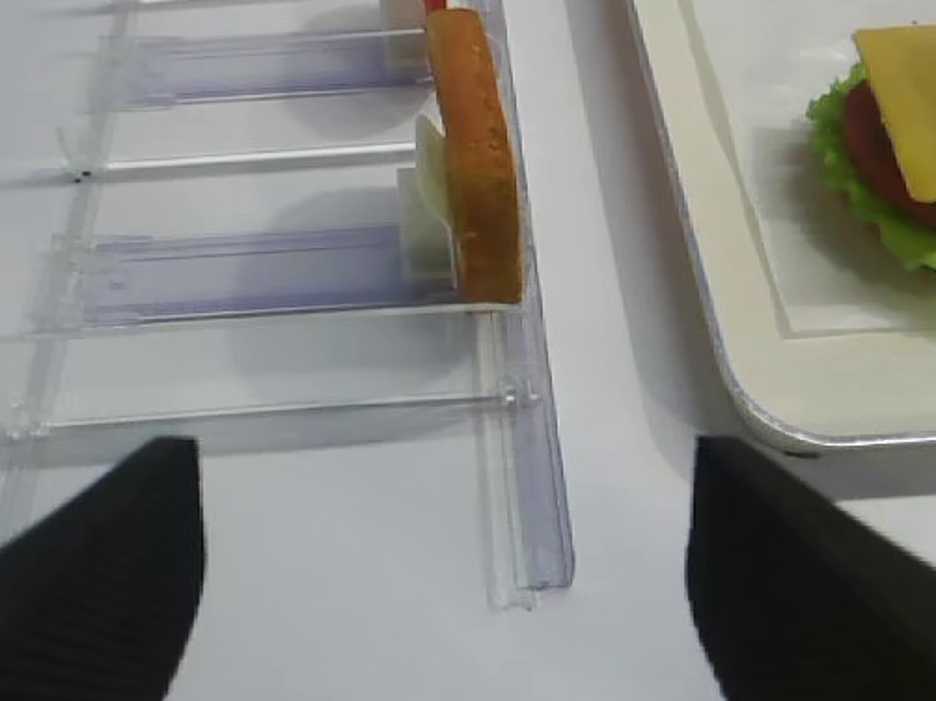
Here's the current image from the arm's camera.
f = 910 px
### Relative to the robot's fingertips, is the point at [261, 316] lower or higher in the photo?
higher

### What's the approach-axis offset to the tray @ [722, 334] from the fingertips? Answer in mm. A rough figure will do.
176 mm

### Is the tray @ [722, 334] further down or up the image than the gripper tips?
up

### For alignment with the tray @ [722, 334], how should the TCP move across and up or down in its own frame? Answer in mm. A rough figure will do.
94 mm to the right / 55 mm down

